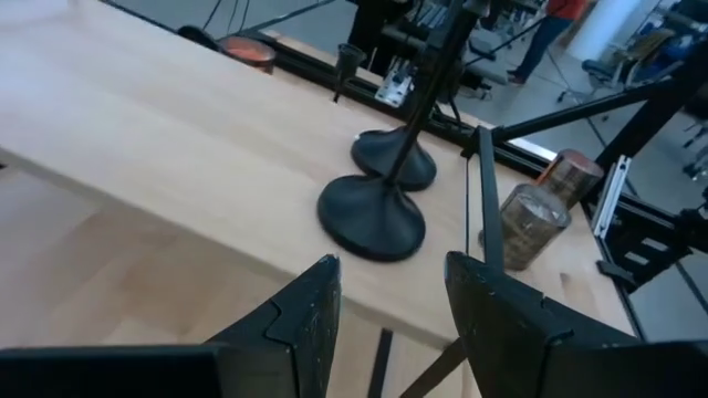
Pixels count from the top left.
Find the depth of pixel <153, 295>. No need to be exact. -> 29 centimeters
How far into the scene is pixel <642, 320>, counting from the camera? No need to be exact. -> 48 centimeters
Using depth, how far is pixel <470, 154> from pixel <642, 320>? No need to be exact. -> 38 centimeters
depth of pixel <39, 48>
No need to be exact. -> 24 centimeters
